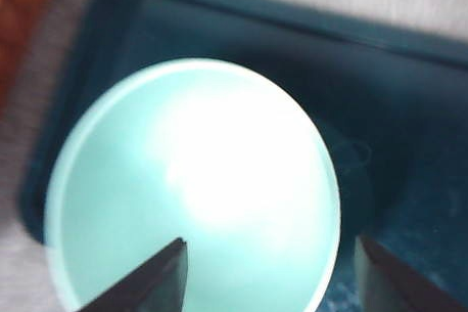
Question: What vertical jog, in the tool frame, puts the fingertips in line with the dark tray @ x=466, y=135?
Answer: Up 0.001 m

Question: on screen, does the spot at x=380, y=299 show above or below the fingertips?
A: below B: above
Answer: A

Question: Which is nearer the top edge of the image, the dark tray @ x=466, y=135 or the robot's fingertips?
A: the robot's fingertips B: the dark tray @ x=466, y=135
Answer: B

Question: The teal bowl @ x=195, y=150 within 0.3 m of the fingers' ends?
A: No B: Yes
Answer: B

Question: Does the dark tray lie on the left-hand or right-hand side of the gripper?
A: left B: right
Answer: B

